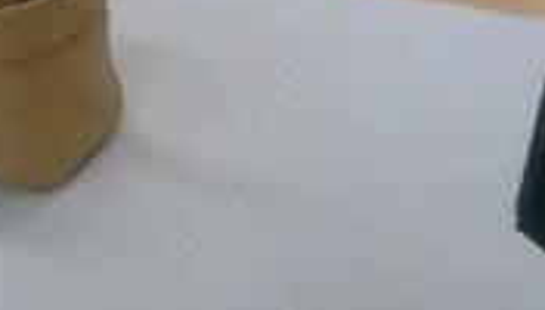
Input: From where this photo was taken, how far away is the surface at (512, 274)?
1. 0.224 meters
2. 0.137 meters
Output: 1
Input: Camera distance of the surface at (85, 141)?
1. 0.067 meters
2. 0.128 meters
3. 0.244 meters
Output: 3
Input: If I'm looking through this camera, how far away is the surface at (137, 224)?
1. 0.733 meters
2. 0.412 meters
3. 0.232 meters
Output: 3
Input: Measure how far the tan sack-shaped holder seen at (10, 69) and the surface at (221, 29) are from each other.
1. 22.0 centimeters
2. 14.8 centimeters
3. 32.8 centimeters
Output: 2
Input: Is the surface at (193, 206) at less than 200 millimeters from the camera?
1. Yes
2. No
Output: 2
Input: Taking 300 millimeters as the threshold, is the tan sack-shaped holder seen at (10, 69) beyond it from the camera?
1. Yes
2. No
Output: 2
